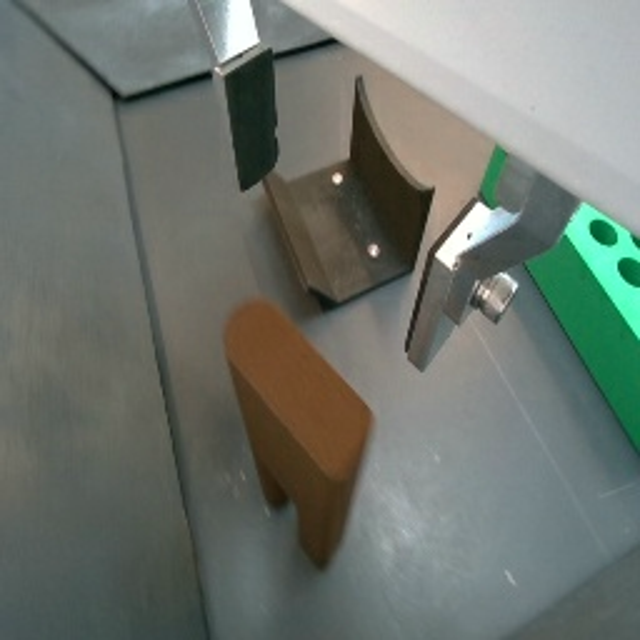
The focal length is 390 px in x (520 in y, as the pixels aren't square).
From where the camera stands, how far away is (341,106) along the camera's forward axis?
0.451m

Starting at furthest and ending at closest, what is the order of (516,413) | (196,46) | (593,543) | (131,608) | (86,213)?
(196,46) → (86,213) → (516,413) → (593,543) → (131,608)

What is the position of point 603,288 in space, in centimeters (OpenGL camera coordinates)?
(21.3, 1.7, -28.2)

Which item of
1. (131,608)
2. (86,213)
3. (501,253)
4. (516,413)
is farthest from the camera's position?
(86,213)

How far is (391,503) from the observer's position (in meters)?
0.268

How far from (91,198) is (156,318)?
100 mm

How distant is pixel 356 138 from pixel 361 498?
0.814 ft

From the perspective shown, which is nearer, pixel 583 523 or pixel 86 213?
pixel 583 523

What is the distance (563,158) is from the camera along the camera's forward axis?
62 millimetres

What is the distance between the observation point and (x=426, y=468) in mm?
277

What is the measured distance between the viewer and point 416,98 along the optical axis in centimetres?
45.9

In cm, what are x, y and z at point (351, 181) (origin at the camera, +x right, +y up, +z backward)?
(3.8, 10.3, -38.8)

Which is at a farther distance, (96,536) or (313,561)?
(313,561)

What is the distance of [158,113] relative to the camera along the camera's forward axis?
1.460 feet

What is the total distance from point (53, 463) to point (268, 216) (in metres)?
0.236

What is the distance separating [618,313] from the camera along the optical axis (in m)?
0.276

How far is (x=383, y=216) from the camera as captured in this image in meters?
0.361

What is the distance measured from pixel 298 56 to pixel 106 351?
1.218ft

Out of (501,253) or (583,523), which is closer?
(501,253)

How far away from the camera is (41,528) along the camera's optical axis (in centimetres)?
19.6

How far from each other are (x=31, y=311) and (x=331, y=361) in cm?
20.9

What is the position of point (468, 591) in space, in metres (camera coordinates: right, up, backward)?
(0.099, -0.129, -0.245)

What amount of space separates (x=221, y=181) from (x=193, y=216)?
0.141 feet
